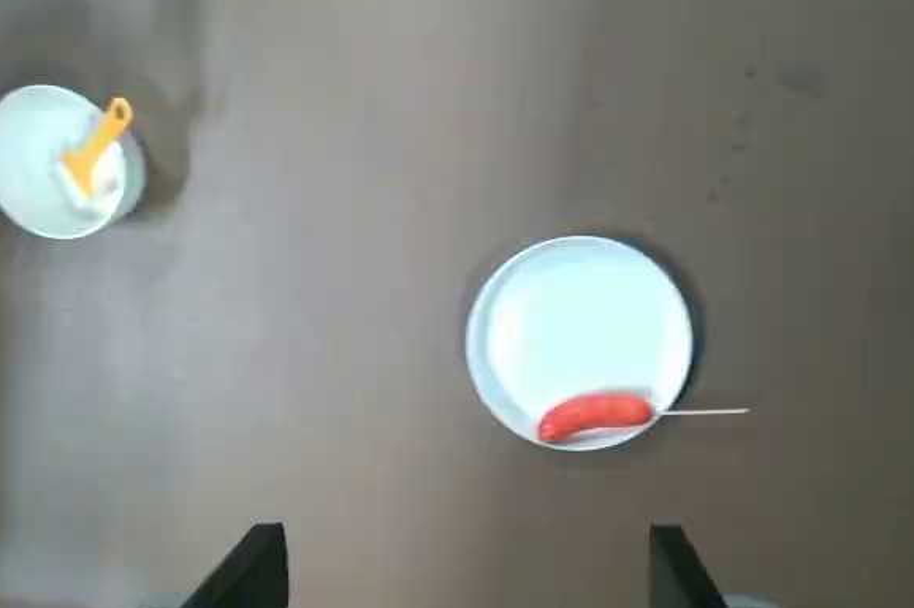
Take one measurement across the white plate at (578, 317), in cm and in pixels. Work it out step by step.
True size: about 18.9 cm
Edge pixels: (466, 343), (693, 343)
Size in pixels = 693 - 466 = 227 px
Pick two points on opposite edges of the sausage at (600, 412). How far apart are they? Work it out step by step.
True size: about 9.2 cm
Edge pixels: (540, 425), (648, 402)
Size in pixels = sqrt((648 - 540)^2 + (425 - 402)^2) = 110 px
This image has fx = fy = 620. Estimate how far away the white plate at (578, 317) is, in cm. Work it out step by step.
Depth = focal length * true size / size in pixels = 620 * 18.9 / 227 = 51.6 cm
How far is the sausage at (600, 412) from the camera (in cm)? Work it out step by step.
Depth = focal length * true size / size in pixels = 620 * 9.2 / 110 = 51.9 cm
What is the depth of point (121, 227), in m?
0.54
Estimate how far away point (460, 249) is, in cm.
52.0
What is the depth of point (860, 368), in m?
0.52
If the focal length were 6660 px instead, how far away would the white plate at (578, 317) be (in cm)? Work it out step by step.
Depth = focal length * true size / size in pixels = 6660 * 18.9 / 227 = 554.5 cm
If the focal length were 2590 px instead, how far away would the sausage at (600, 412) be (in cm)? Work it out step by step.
Depth = focal length * true size / size in pixels = 2590 * 9.2 / 110 = 216.6 cm
